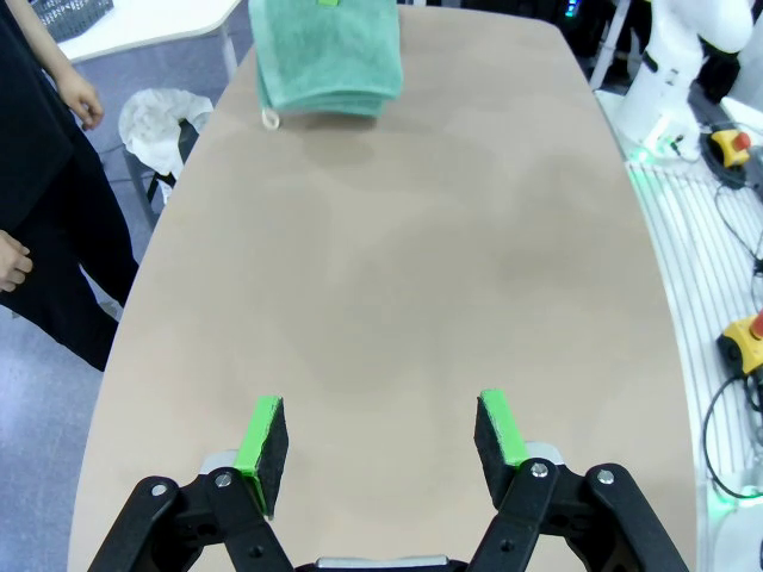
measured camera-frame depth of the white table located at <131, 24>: 811 millimetres
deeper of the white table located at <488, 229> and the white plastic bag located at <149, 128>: the white plastic bag
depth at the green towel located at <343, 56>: 466 millimetres
